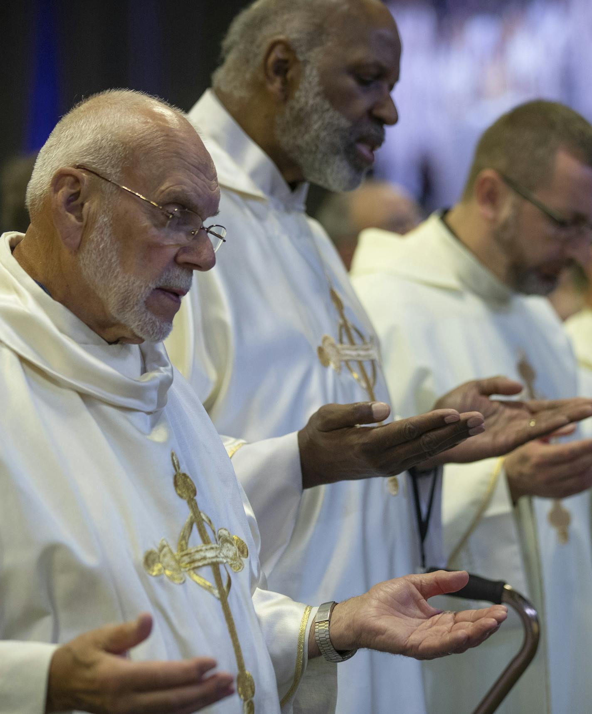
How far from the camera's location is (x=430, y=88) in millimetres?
9320

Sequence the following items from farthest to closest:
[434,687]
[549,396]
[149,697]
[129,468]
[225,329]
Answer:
1. [549,396]
2. [434,687]
3. [225,329]
4. [129,468]
5. [149,697]

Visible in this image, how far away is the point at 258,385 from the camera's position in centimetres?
327

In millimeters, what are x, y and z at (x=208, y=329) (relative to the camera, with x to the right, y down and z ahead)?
(-269, -86, 3240)

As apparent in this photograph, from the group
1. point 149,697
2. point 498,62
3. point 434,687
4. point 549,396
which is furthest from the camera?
point 498,62

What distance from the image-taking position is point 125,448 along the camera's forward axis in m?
2.25

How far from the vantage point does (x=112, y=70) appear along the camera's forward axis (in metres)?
7.10

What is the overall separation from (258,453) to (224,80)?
150cm

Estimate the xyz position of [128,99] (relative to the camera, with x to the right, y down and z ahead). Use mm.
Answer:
(-386, -594, 2420)

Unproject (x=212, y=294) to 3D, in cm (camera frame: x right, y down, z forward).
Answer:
(-26, -20, 329)

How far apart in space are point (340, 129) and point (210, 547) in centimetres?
184

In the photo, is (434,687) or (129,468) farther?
(434,687)

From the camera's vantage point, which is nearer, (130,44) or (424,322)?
(424,322)

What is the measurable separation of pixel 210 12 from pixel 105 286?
5659 millimetres

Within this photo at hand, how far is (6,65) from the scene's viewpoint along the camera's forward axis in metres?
6.70

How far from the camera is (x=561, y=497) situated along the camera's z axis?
4043mm

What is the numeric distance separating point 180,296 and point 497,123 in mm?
3106

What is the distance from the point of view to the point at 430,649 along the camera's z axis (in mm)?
2252

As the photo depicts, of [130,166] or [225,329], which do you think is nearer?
[130,166]

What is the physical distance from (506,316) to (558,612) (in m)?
1.39

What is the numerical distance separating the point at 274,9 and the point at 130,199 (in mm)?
1768

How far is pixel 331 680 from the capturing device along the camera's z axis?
8.44 feet

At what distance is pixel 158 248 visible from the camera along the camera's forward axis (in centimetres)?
233
